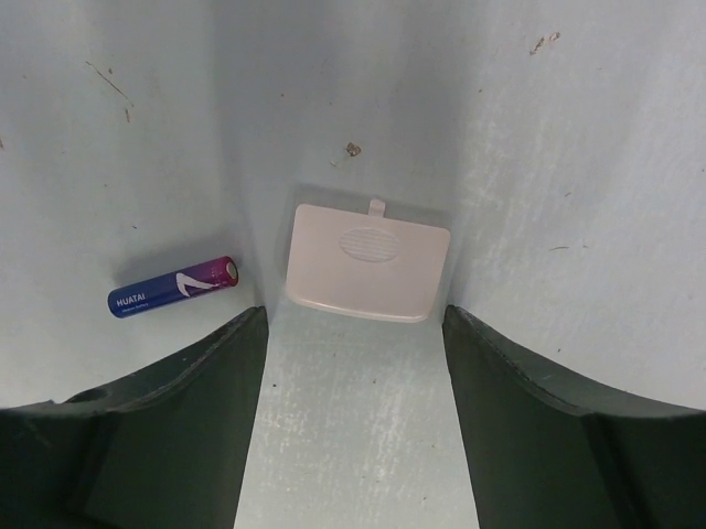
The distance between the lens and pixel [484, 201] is 5in.
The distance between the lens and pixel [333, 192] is 5in.
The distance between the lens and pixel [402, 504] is 8in.
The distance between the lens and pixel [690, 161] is 5in.
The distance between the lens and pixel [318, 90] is 5in.
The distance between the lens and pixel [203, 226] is 5in.
